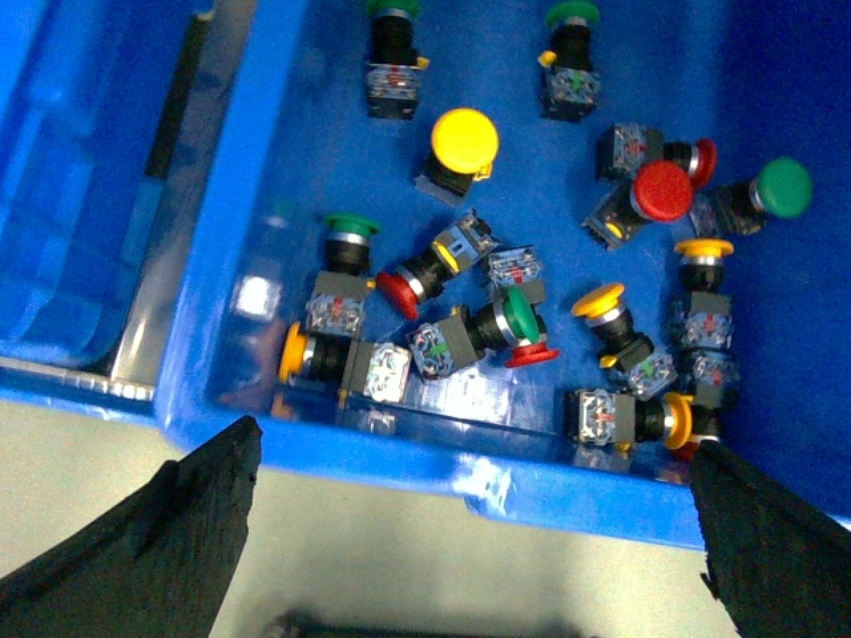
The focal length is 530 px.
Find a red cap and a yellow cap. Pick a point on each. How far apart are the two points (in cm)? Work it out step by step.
Red cap: at (664, 193), depth: about 31.7 cm
Yellow cap: at (466, 140), depth: about 31.0 cm
Gap in the image plane: about 12.3 cm
Depth gap = 31.7 - 31.0 = 0.7 cm
Straight-line distance = sqrt(gap in the image plane^2 + depth gap^2) = sqrt(12.3^2 + 0.7^2) = 12.3 cm
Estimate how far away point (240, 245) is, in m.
0.169
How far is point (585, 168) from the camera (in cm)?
37.4
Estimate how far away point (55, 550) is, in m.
0.066
